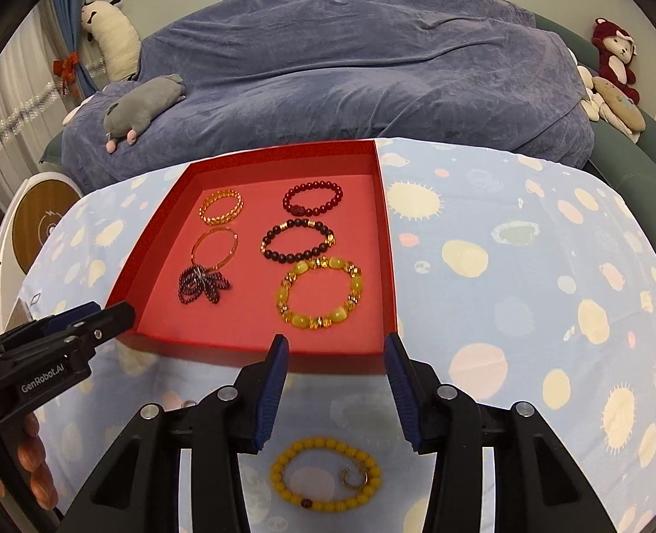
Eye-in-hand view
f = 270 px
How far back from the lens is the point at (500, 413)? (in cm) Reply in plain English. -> I'd estimate 6.6 centimeters.
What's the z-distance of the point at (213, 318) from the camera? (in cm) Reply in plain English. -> The point at (213, 318) sits about 22.1 centimeters away.
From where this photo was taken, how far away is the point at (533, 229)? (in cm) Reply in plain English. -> About 24.3 centimeters.
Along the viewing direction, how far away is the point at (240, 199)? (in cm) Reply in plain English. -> Roughly 30.7 centimeters.
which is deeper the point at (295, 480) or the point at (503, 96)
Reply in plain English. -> The point at (503, 96) is further.
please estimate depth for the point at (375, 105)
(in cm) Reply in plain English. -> Roughly 68.2 centimeters from the viewpoint.
